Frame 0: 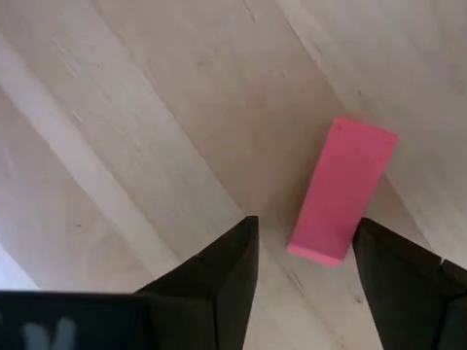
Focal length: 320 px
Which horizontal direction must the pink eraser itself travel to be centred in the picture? left
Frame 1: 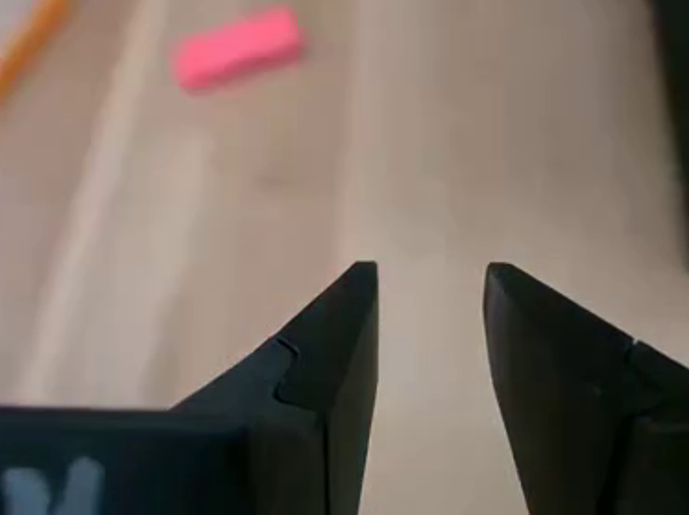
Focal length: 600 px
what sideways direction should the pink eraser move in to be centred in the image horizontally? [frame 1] right
